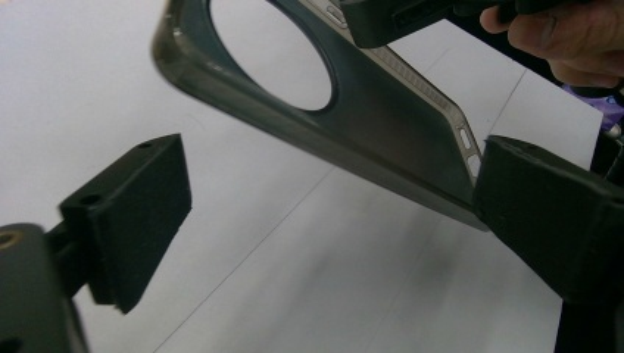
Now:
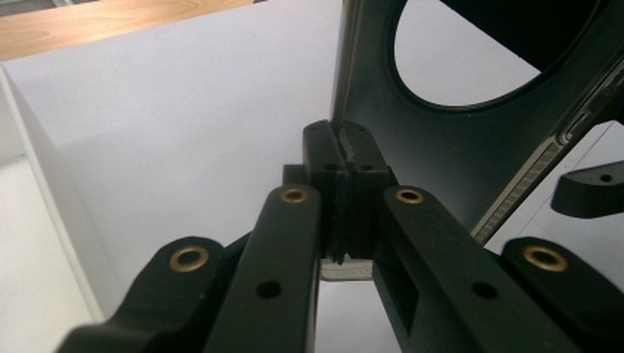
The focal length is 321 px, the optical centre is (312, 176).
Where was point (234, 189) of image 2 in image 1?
hidden
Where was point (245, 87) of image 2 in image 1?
[119, 76]
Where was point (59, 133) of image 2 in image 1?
out of view
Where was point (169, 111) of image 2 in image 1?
[12, 119]
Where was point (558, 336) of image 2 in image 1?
on the gripper
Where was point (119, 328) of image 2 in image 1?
on the gripper
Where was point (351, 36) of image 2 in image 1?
moved
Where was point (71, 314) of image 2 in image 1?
out of view
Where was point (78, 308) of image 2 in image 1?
out of view
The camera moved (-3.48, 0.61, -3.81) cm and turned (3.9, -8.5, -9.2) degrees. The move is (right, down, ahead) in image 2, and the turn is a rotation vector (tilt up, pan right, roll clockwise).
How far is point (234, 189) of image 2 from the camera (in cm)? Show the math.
Same point in image 1: hidden, so can't triangulate
Depth by eye ~ 25.3 cm
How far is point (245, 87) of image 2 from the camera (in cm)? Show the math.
Same point in image 1: (119, 76)
Lens distortion: small
Without the rotation = (119, 76) rotated by (-3.9, 8.5, 9.2) degrees = (197, 82)
Shift in x = 197 - 245 = -48 px
Pixels from centre = 197 - 312 = -115 px
Depth = (focal length * move right - pixels from centre * move ahead) / shift = (321 * (-3.48) - (-115) * (-3.81)) / (-48) = (-1117.08 - 438.15) / (-48) = -1555.23 / (-48) = 32.4 cm
